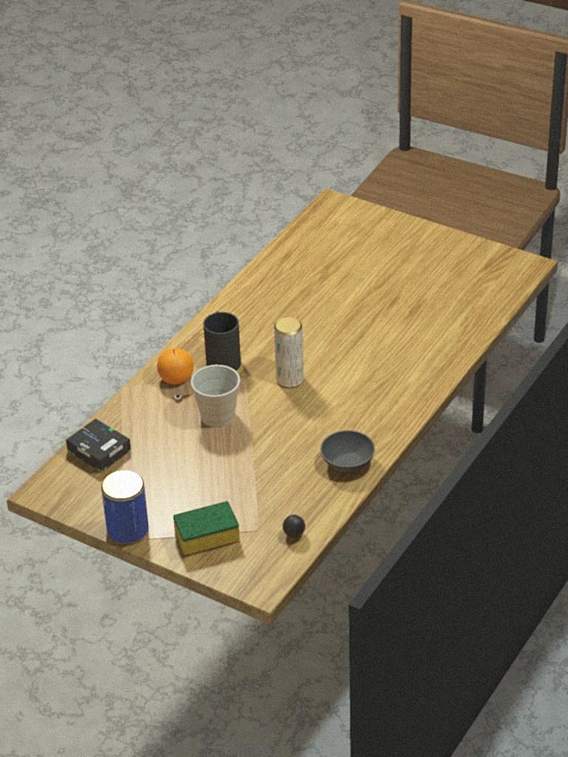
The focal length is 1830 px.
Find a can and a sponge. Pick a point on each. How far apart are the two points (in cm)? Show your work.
Can: at (288, 352), depth ≈ 340.7 cm
Sponge: at (206, 527), depth ≈ 312.9 cm
Gap in the image plane ≈ 33.6 cm
Depth gap = 340.7 - 312.9 = 27.8 cm
Total distance = √(gap in the image plane² + depth gap²) = √(33.6² + 27.8²) = 43.6 cm
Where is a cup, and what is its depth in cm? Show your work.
Pixel: (216, 394)
Edge pixels: (215, 365), (215, 426)
Apparent size = 426 - 365 = 61 px
Actual size ≈ 11.4 cm
Depth = focal length · actual size / apparent size = 1830 · 11.4 / 61 = 342.0 cm
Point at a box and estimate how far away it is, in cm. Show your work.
Pixel: (98, 445)
Edge pixels: (77, 432), (119, 458)
Apparent size = √((119 - 77)² + (458 - 432)²) = 49 px
Actual size ≈ 9.4 cm
Depth = focal length · actual size / apparent size = 1830 · 9.4 / 49 = 351.1 cm
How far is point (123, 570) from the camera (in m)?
4.010
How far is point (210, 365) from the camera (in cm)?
350.0
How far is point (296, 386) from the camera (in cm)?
347.0
